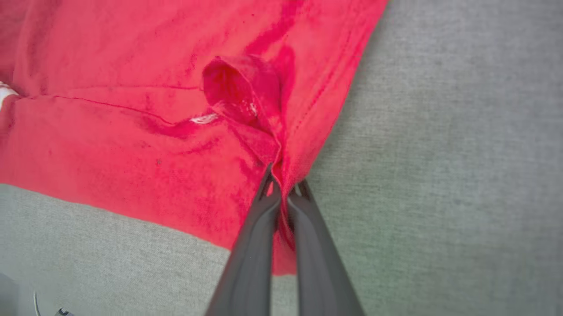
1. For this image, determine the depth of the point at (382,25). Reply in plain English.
The point at (382,25) sits about 114mm away.
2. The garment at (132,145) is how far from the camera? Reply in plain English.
Its depth is about 144mm.
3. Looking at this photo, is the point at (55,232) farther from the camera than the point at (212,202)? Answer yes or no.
yes
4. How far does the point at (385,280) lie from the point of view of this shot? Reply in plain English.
Approximately 110mm.
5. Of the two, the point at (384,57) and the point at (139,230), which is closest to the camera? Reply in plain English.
The point at (384,57) is closer to the camera.
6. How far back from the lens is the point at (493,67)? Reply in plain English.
Its depth is about 102mm.
